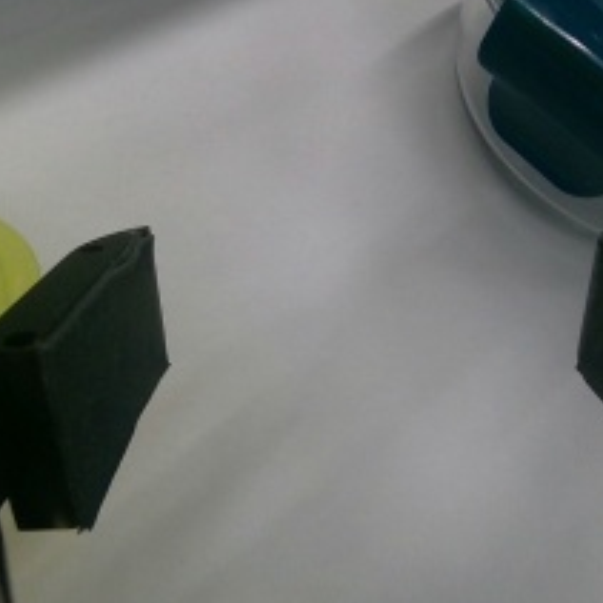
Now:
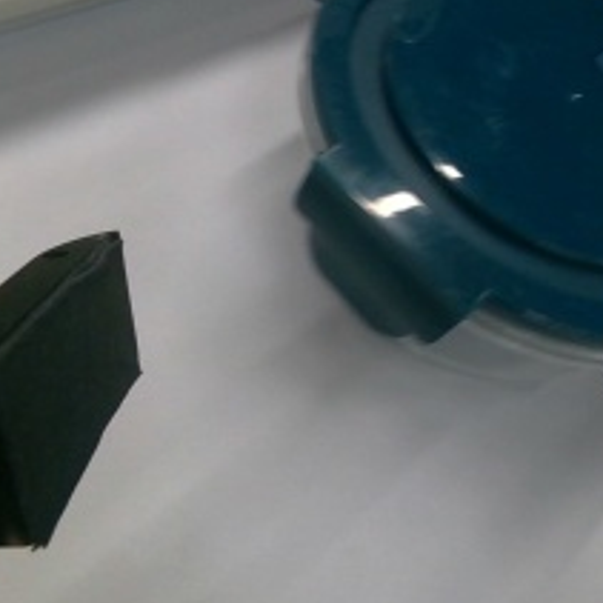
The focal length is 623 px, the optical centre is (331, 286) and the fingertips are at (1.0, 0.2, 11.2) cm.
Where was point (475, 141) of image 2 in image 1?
out of view
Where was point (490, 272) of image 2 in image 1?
out of view
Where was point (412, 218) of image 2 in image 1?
out of view
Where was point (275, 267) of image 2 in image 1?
[426, 153]
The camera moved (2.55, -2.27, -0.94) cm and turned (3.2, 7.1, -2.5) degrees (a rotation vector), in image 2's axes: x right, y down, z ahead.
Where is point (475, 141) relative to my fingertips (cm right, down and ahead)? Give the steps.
Same point in image 1: out of view, so can't triangulate
Depth by eye ≈ 15.5 cm
Right of the camera = (x - centre x) · depth / focal length = (475 - 331) · 15.5 / 623 = 3.6 cm
Down from the camera = (y - centre y) · depth / focal length = (141 - 286) · 15.5 / 623 = -3.6 cm
Offset = (right, down, depth) - fingertips = (3.6, -3.6, 15.5) - (1.0, 0.2, 11.2) = (2.6, -3.8, 4.3) cm
Would closing now pinch that exact spot? no
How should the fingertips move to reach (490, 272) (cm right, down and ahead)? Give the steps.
Same point in image 1: out of view, so can't triangulate
Depth by eye ≈ 13.9 cm
Right of the camera = (x - centre x) · depth / focal length = (490 - 331) · 13.9 / 623 = 3.5 cm
Down from the camera = (y - centre y) · depth / focal length = (272 - 286) · 13.9 / 623 = -0.3 cm
Offset = (right, down, depth) - fingertips = (3.5, -0.3, 13.9) - (1.0, 0.2, 11.2) = (2.5, -0.5, 2.7) cm
Would closing now pinch that exact spot? no
